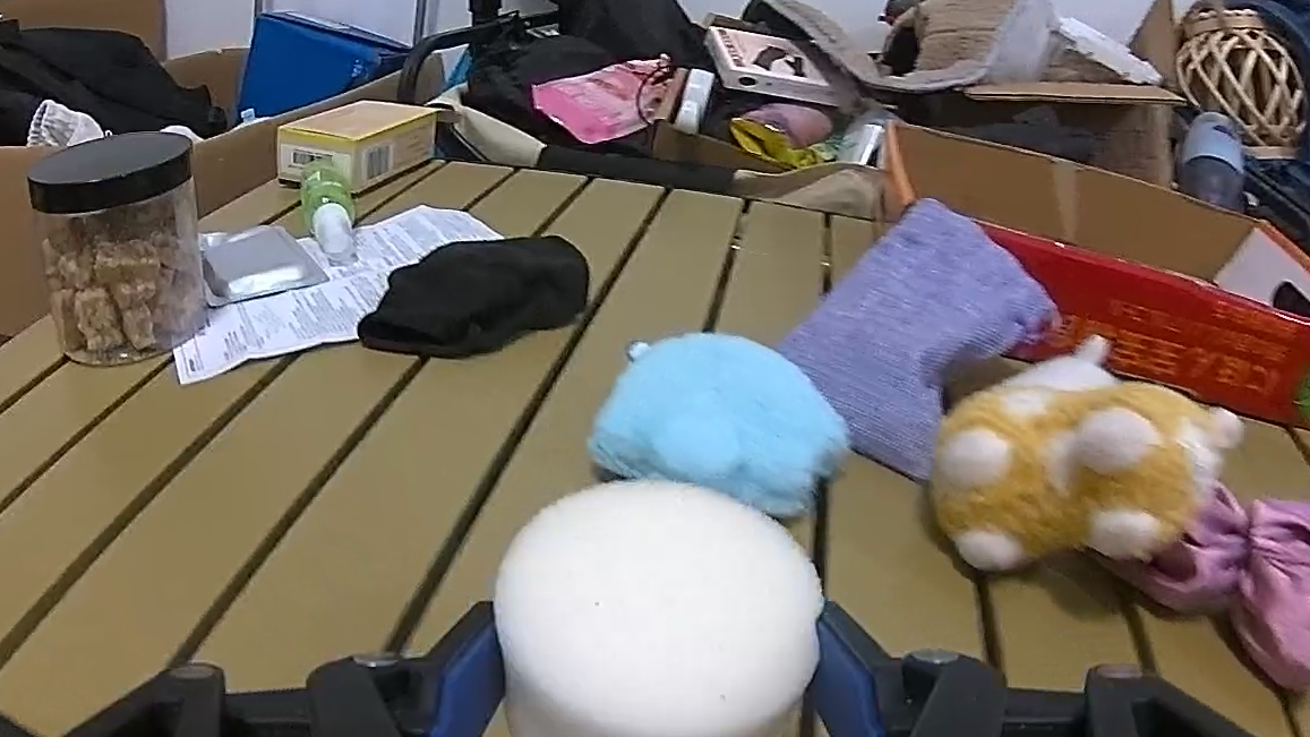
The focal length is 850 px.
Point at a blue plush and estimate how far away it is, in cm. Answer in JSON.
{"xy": [718, 422], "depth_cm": 29.5}
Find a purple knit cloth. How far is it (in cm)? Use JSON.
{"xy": [927, 332], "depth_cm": 34.1}
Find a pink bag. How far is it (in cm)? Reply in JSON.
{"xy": [1266, 584], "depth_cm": 23.4}
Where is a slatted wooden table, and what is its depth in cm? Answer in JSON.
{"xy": [214, 513], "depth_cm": 26.9}
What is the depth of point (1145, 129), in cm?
68.6
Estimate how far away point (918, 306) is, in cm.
35.3
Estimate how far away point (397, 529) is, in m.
0.276
